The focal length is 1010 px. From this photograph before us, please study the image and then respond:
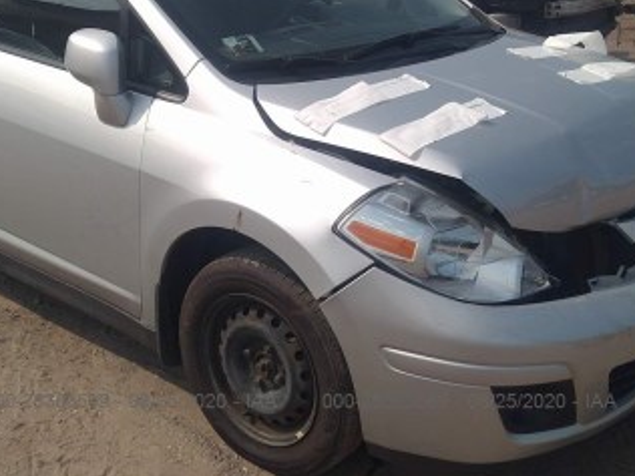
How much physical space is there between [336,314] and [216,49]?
3.37ft

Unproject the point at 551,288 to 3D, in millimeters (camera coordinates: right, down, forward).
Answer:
(636, 134, 2773)

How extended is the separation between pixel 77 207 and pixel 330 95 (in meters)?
1.02

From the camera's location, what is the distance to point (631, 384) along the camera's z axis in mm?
2943

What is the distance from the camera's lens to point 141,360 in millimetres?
3938

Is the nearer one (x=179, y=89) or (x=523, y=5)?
(x=179, y=89)

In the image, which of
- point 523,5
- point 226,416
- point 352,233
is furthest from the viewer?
point 523,5

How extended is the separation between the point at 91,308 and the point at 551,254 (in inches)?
66.8

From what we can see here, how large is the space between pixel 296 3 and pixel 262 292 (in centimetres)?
130

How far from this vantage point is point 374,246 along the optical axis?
2713mm

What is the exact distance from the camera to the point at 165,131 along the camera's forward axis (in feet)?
10.4

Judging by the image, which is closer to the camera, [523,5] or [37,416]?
[37,416]

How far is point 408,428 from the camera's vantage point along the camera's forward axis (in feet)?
9.18

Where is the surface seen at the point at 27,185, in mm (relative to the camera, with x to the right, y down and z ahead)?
(-1061, -192, 3681)

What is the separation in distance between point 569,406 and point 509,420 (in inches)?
6.8

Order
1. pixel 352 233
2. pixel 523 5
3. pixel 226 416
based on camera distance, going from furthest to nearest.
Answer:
pixel 523 5 → pixel 226 416 → pixel 352 233

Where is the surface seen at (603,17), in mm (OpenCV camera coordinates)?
(2145, -1656, 7486)

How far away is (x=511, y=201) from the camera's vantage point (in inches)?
109

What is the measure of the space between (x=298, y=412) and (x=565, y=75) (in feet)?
4.80

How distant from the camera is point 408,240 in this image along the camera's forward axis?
8.82 ft

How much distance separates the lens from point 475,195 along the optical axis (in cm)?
277

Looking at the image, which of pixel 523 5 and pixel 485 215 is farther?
pixel 523 5

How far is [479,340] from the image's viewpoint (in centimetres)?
264
